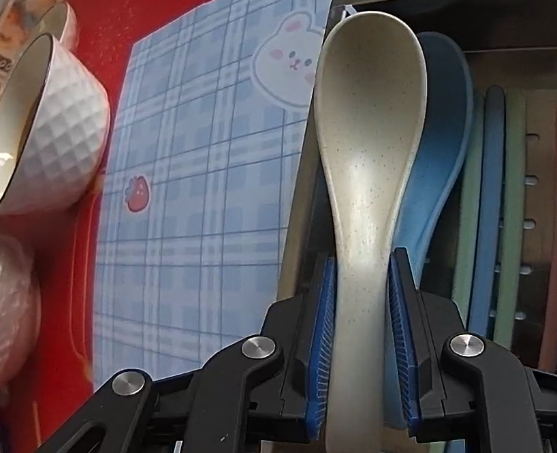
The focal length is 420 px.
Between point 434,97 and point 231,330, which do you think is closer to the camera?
point 434,97

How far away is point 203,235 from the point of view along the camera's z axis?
220 mm

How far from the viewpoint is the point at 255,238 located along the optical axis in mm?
198

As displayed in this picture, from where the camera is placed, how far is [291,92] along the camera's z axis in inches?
7.93

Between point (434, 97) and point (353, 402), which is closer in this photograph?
point (353, 402)

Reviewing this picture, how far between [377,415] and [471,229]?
72mm

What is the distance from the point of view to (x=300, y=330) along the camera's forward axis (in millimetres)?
90

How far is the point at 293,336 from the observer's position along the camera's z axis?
8.9 cm

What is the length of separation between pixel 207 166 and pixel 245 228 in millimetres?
48

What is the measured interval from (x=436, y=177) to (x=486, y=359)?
0.079 metres

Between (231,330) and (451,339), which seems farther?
(231,330)

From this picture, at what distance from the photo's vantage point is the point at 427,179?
136mm

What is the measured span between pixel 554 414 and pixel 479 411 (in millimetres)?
16

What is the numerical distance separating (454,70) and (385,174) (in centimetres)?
4.8

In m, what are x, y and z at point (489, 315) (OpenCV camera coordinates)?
(0.069, 0.032, 0.127)

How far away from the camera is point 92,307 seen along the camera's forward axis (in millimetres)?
281

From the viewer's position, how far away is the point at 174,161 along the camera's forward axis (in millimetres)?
247

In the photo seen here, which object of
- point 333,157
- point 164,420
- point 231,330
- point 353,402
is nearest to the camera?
point 164,420

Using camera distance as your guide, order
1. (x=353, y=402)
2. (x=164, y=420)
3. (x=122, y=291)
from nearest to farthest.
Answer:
(x=164, y=420), (x=353, y=402), (x=122, y=291)

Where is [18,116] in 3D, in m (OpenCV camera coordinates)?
(-0.253, -0.091, 0.336)

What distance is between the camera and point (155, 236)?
246mm

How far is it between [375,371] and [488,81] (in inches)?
4.42

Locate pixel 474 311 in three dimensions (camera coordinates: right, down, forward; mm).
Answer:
(65, 31, 129)
